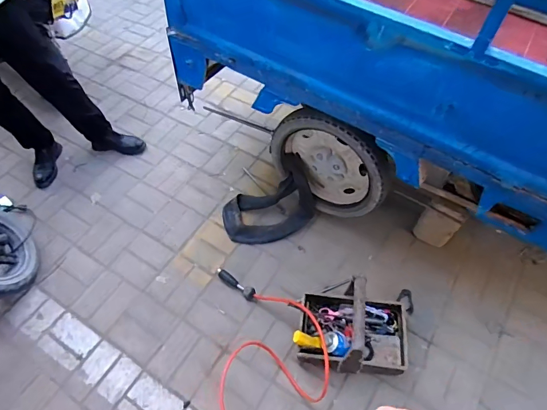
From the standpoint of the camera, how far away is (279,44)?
108.0cm

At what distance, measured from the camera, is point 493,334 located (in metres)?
1.32

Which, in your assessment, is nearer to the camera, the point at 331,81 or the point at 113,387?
the point at 331,81

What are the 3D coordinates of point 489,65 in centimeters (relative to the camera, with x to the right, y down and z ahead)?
(45.2, -29.2, 79.9)

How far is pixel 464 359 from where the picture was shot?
1281mm

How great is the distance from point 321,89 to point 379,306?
0.75m

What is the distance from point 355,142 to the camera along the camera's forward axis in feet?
3.95

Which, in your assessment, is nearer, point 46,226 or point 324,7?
point 324,7

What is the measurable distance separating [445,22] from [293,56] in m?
0.69

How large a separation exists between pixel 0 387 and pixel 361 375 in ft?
3.88

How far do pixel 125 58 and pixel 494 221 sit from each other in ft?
6.89

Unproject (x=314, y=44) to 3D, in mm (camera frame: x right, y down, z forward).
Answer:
(111, -431, 1025)

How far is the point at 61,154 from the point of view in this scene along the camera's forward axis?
5.958ft

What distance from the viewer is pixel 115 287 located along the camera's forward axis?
4.691 ft

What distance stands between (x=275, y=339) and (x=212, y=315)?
244mm

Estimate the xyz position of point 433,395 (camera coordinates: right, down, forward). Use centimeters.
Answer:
(51.4, 61.2, 122.7)

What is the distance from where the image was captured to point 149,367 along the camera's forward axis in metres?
1.27

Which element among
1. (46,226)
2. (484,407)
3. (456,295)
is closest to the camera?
(484,407)

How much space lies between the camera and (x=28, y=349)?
1313 mm

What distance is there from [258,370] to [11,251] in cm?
101.6

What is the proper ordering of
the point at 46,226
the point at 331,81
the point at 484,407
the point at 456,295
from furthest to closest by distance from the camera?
the point at 46,226
the point at 456,295
the point at 484,407
the point at 331,81

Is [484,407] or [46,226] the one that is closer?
[484,407]

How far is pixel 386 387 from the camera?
124.1cm
